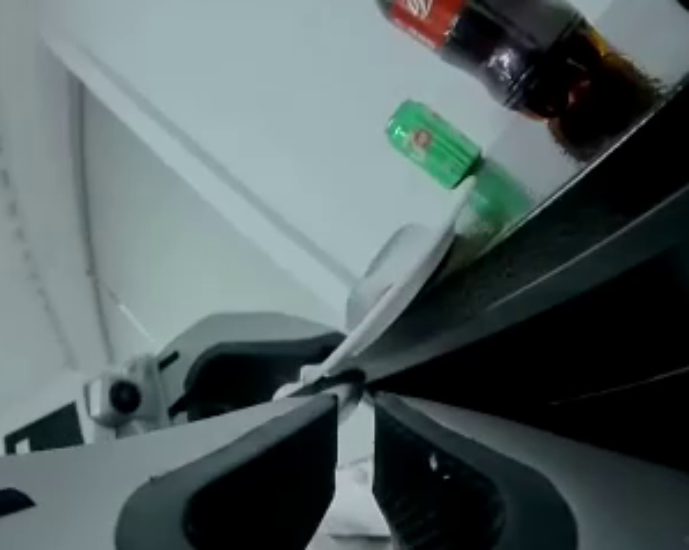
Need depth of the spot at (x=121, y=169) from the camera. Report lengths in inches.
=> From the lens, the spot at (x=121, y=169) is about 51.0in away.
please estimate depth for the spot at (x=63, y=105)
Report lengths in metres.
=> The estimated depth of the spot at (x=63, y=105) from the camera is 1.256m.
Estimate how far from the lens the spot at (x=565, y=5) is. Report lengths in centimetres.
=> The spot at (x=565, y=5) lies at roughly 11.2cm from the camera.
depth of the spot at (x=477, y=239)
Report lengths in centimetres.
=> Along the camera's viewing axis, the spot at (x=477, y=239) is 14.7cm out.
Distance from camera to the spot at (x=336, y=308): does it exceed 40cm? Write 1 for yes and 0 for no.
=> 1
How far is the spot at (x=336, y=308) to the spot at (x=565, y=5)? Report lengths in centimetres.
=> The direct distance between the spot at (x=336, y=308) and the spot at (x=565, y=5) works out to 72.4cm.
